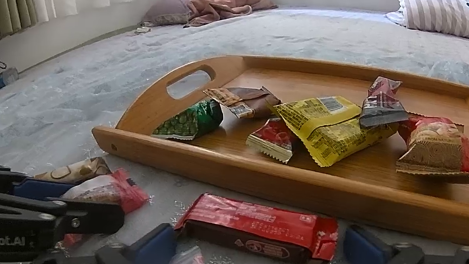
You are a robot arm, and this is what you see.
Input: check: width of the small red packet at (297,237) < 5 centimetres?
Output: Yes
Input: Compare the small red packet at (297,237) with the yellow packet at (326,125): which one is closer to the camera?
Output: The small red packet
